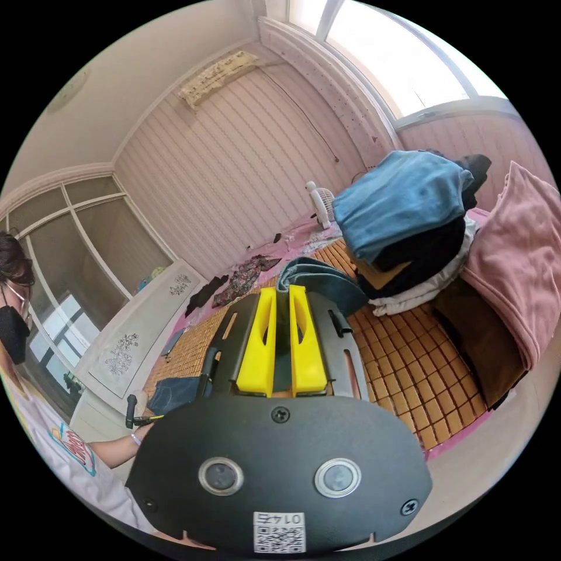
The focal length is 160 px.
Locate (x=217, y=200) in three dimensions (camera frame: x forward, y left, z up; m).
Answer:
(1.678, 0.751, 0.995)

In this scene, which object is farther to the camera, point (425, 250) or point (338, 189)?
point (338, 189)

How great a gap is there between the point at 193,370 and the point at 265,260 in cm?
85.9

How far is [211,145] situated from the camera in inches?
52.51

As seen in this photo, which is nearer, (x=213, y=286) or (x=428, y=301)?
(x=428, y=301)

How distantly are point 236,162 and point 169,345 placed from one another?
1.95 metres

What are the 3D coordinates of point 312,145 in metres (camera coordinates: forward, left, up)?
(1.358, -0.333, 1.512)

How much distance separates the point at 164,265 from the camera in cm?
199.6

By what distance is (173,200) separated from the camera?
1.63m

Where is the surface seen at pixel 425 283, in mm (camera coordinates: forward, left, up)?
(270, -309, 7)

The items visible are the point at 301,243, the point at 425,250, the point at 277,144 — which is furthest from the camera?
the point at 277,144

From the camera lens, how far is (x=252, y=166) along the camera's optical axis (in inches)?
58.60

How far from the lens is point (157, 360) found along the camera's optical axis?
111.0 centimetres

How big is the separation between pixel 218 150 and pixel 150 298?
5.769 feet

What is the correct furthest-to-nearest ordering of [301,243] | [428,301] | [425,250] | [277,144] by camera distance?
[277,144] > [301,243] > [428,301] > [425,250]

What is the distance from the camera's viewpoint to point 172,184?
152.8 cm

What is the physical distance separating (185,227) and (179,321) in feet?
3.86

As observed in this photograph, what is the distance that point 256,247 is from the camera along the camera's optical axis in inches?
76.88

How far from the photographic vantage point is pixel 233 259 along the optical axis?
205.7cm

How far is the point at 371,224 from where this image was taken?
8.74 inches

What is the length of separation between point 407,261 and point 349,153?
1.90m

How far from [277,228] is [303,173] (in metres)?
0.69

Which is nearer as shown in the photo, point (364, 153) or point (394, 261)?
point (394, 261)
